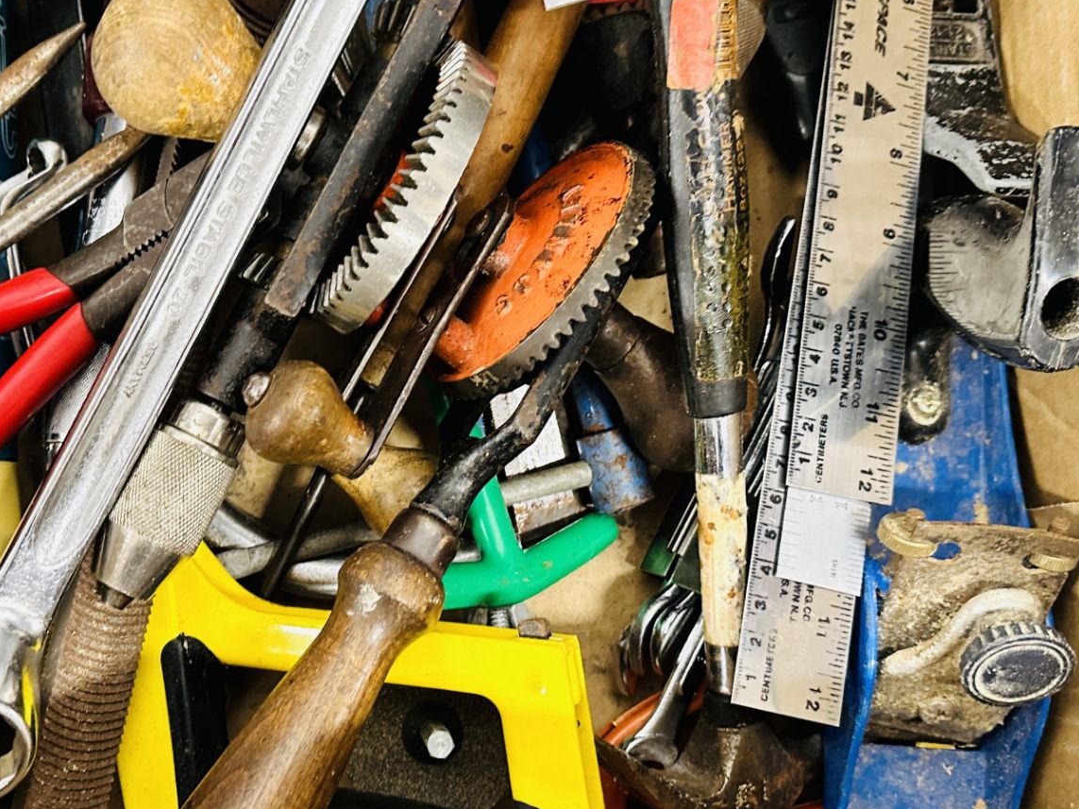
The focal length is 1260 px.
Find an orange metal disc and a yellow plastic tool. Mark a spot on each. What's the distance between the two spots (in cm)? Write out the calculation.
Orange metal disc: pixel (548, 257), depth: about 30.4 cm
Yellow plastic tool: pixel (434, 665), depth: about 32.2 cm
Offset in the image plane: about 10.5 cm
Depth offset = 32.2 - 30.4 = 1.8 cm
Total distance = sqrt(offset in the image plane^2 + depth offset^2) = sqrt(10.5^2 + 1.8^2) = 10.7 cm
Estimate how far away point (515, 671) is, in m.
0.316
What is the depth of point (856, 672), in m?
0.333
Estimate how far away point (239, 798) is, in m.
0.272
